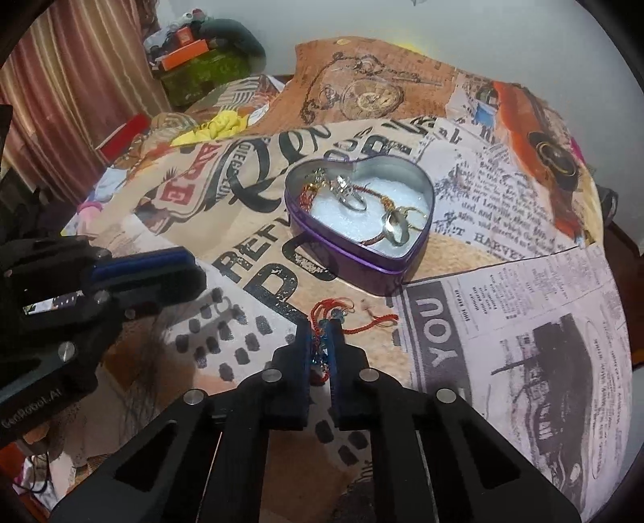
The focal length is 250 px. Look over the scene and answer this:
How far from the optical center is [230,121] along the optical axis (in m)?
0.500

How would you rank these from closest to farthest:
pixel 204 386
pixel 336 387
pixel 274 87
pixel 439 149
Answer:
pixel 336 387 → pixel 204 386 → pixel 439 149 → pixel 274 87

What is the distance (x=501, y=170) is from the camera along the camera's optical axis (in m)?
0.181

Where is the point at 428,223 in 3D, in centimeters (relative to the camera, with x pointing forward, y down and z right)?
(12.9, -2.4, 6.5)

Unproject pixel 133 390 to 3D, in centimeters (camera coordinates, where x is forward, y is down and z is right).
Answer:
(9.9, 7.0, -10.1)

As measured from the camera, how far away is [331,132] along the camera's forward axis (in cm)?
26.9

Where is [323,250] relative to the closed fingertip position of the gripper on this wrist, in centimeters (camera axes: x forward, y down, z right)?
(1.6, -4.5, 0.5)

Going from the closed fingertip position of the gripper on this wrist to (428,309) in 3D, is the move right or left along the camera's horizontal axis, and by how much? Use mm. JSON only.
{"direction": "right", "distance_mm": 65}

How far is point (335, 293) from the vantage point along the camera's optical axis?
0.473ft

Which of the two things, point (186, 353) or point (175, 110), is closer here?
point (186, 353)

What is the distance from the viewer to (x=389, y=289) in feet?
0.449

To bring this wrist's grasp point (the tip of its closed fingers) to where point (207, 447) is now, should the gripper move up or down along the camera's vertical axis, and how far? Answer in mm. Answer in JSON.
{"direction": "down", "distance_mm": 19}

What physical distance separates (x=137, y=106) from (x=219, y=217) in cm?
175.6

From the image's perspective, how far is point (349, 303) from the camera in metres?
0.140

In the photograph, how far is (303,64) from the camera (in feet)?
1.514

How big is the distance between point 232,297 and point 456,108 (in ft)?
1.436

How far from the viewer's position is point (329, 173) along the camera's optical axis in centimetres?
17.2

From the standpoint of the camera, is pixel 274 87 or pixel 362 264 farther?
pixel 274 87

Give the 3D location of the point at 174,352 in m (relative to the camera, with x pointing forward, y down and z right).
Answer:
(0.116, 0.048, -0.077)

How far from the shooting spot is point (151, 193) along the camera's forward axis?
0.755 ft

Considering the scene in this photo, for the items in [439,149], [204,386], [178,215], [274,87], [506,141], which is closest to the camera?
[204,386]

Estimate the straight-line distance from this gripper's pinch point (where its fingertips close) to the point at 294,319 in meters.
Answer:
0.014

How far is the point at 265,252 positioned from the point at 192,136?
476 mm

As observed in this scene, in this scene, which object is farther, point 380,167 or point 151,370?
point 380,167

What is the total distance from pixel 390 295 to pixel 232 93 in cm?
106.2

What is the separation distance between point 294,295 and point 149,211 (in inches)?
7.46

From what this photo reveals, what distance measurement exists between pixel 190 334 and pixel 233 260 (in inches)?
2.13
